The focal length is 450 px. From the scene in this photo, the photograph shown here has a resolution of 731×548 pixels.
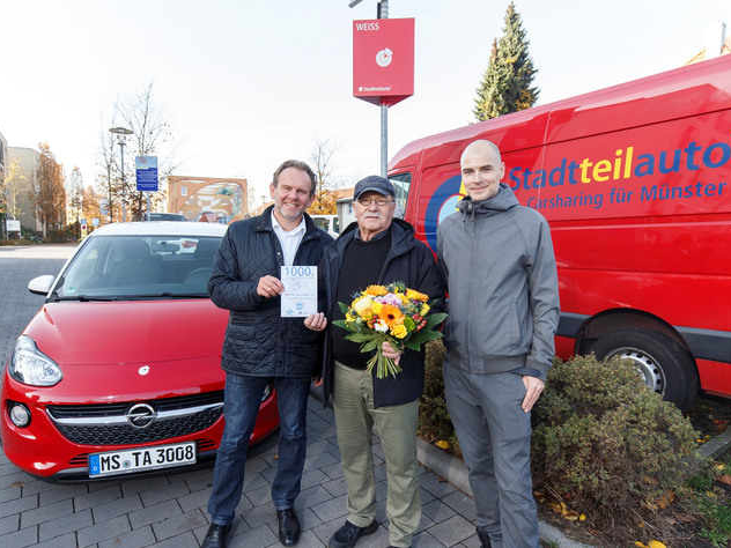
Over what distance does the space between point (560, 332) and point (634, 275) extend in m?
0.86

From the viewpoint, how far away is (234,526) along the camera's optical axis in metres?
2.55

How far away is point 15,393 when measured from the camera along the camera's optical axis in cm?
263

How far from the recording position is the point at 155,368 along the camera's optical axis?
2.76m

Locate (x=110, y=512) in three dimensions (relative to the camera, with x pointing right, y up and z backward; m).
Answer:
(-1.50, -1.40, -2.66)

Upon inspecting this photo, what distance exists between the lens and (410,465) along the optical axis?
2246mm

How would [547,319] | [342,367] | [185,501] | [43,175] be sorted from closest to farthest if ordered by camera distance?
[547,319]
[342,367]
[185,501]
[43,175]

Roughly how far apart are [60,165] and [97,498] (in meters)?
55.1

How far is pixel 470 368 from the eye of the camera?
2067mm

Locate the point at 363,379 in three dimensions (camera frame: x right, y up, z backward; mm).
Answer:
(-8, -525, -2231)

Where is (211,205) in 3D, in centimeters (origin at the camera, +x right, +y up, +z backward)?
(-669, 298, -1957)

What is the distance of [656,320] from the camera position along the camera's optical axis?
11.6 feet

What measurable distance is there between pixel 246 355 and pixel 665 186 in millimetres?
3224

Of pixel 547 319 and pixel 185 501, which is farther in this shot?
pixel 185 501

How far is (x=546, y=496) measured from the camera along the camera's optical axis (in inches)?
104

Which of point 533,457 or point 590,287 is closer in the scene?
point 533,457

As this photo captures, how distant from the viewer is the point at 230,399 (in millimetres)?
2413

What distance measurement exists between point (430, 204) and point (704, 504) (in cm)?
405

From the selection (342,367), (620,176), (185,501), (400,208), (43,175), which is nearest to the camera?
(342,367)

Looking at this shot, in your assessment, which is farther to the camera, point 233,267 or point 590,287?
point 590,287

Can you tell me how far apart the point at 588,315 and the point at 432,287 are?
244cm

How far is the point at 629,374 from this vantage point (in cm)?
268

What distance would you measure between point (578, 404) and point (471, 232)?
53.3 inches
